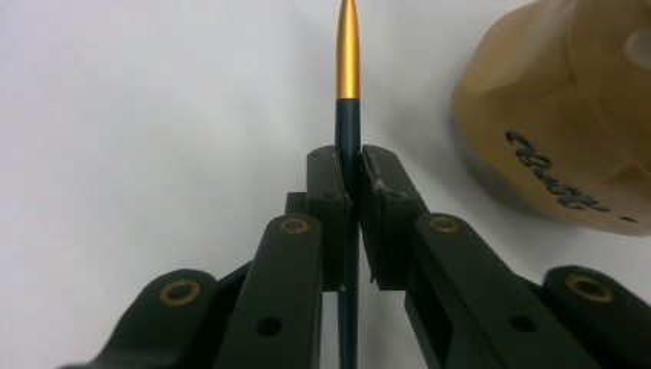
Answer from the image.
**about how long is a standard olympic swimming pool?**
an olympic swimming pool is 50 meters long.

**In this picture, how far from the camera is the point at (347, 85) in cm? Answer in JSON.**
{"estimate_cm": 10}

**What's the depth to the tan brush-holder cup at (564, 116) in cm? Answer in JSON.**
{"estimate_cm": 8}

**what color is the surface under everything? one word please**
white

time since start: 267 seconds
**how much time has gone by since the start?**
it's been 267 seconds since the start.

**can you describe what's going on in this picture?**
a dark gripper is holding a thin dark stick-like object with a shiny gold tip between its two fingers. off to the right there's a tan rounded object with dark writing on it, partly cut off by the edge. the background is a plain pale surface.

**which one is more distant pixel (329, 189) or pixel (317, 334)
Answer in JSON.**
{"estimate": "pixel (329, 189)"}

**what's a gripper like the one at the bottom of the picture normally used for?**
it's used for grabbing and holding objects so they can be moved around.

